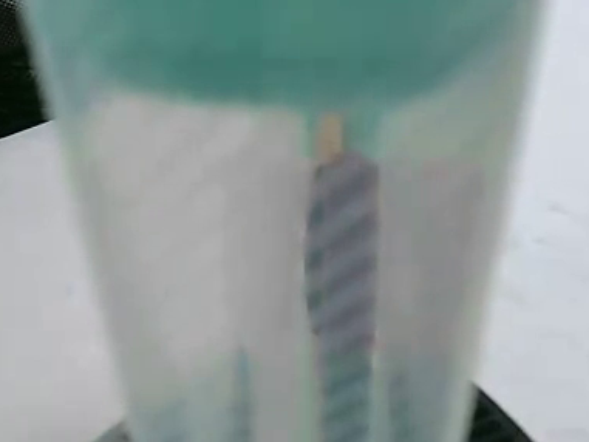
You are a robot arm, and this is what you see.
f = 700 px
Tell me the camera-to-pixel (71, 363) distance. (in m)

0.293

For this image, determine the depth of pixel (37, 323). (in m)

0.314

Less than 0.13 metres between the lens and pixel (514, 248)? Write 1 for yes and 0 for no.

0

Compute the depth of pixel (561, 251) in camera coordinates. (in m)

0.313

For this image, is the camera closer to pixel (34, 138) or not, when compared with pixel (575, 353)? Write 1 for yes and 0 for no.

0

